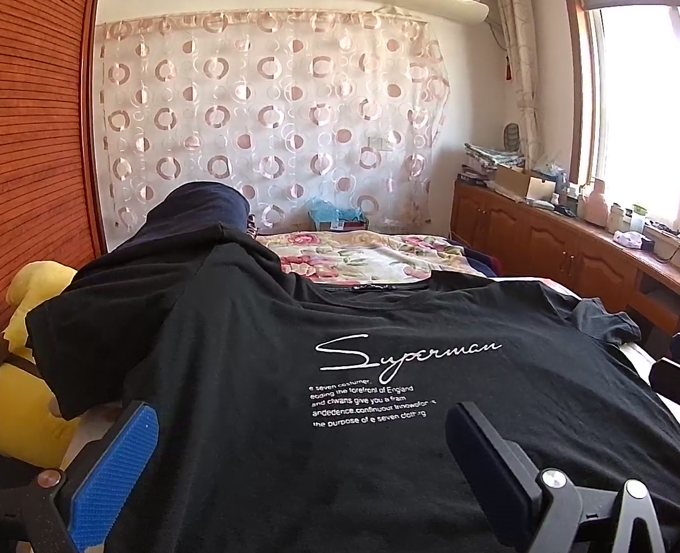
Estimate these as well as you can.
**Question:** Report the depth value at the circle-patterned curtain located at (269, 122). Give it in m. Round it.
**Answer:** approx. 1.90 m

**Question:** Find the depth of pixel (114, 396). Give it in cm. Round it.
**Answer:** approx. 21 cm

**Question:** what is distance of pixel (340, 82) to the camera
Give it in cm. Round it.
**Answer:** approx. 188 cm

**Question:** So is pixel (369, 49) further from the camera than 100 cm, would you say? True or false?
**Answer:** true

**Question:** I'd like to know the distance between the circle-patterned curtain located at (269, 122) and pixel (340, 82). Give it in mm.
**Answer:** approx. 499 mm

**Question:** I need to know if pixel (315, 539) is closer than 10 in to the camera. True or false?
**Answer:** true

